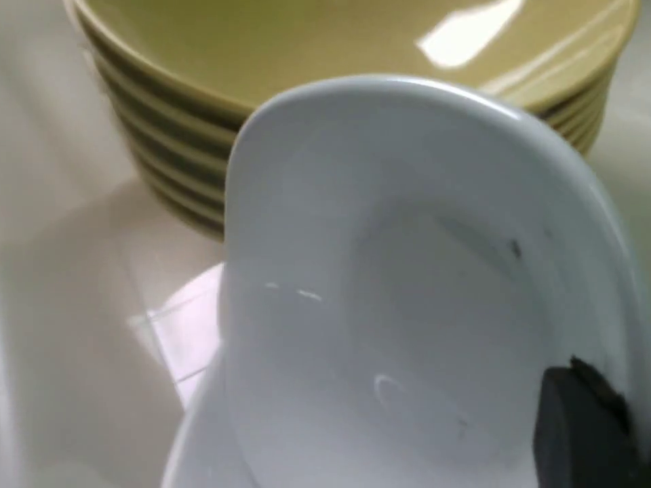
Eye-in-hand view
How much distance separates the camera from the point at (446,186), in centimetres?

Its depth is about 12.5 cm.

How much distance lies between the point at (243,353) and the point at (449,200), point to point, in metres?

Looks like 0.082 m.

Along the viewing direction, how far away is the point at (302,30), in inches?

11.9 in or so.

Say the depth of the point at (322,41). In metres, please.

It's 0.306 m away.

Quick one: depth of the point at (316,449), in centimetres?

Close to 17.0 cm.

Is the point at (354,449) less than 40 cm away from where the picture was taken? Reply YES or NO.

YES

